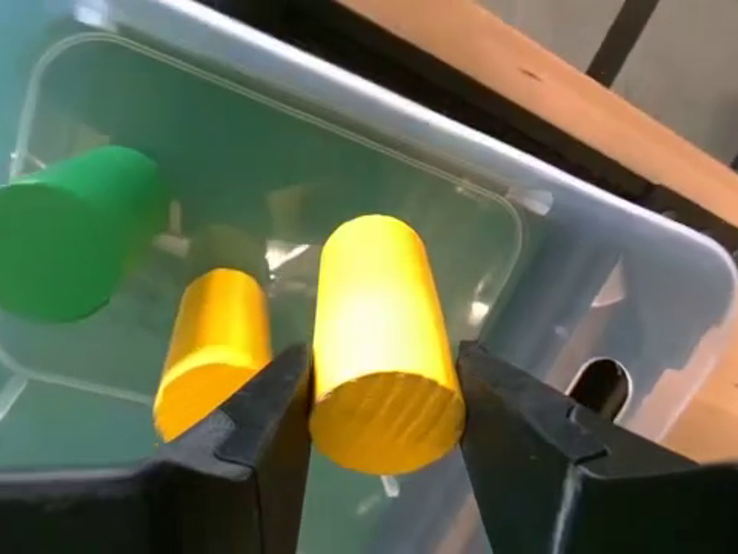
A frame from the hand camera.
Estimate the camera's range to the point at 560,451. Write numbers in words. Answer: six centimetres
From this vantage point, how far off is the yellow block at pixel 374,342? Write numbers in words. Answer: nine centimetres
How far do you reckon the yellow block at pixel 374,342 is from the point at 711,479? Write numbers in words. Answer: six centimetres
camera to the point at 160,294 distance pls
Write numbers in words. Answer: seventeen centimetres
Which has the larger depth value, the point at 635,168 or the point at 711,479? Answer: the point at 635,168
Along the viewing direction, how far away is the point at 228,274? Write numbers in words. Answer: seventeen centimetres
